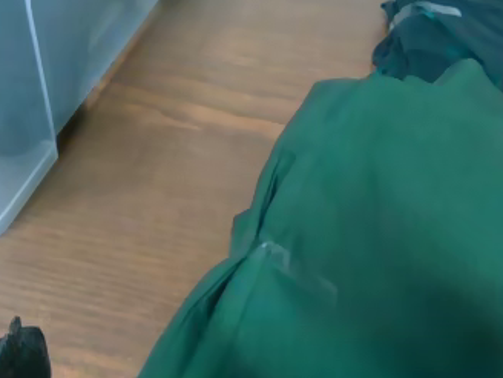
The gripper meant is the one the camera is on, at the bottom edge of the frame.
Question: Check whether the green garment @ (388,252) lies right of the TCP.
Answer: Yes

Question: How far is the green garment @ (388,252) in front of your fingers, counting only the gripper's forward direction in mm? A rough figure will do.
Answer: About 119 millimetres

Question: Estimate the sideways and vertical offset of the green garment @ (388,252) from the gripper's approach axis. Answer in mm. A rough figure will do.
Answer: Right by 43 millimetres, then down by 47 millimetres

